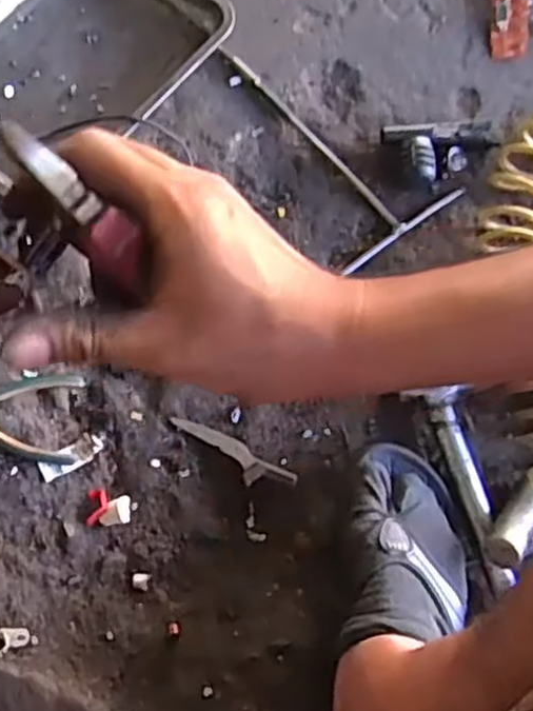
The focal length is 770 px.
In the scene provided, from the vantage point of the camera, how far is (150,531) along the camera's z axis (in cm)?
75.2

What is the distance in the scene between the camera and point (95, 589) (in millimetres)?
729

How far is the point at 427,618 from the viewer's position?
663mm

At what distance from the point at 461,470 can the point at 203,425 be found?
0.250 m

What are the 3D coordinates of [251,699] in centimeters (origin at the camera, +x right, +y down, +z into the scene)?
(-1.6, 30.4, 70.8)

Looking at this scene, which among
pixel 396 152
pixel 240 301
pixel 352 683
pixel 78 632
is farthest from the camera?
pixel 396 152

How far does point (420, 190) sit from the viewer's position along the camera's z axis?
85.8 centimetres

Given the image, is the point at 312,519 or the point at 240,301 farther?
the point at 312,519

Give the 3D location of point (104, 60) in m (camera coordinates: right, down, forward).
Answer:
(-0.190, -0.347, 0.862)

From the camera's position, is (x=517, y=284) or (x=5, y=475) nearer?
(x=517, y=284)

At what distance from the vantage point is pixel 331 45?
90.5 centimetres

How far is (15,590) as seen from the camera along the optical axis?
0.718 metres

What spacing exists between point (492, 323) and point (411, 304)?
0.101ft

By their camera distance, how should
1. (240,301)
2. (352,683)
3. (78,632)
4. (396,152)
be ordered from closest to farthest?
(240,301) → (352,683) → (78,632) → (396,152)

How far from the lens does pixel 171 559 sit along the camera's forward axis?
0.745 metres

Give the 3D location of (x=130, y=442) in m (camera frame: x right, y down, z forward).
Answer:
(-0.140, 0.088, 0.774)

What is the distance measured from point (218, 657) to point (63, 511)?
0.198 m

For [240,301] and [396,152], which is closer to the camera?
[240,301]

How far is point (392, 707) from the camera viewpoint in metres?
0.564

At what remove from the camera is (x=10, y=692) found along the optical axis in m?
0.681

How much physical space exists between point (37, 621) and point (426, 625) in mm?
346

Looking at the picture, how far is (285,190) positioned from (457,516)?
1.260 ft

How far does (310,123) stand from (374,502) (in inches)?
17.05
